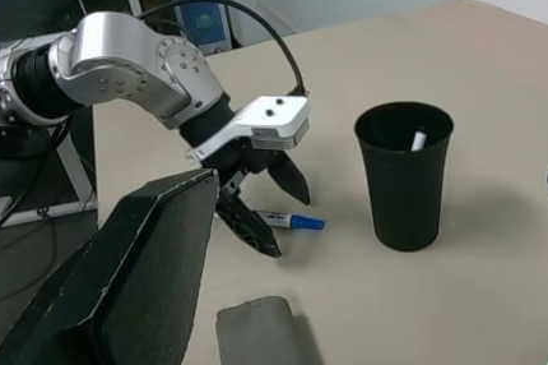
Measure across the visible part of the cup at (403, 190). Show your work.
Actual size ≈ 12.8 cm
Opposite edges: (403, 102), (403, 250)
Apparent size = 250 - 102 = 148 px
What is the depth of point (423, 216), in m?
0.42
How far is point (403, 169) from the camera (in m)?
0.39
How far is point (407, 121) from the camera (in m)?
0.44
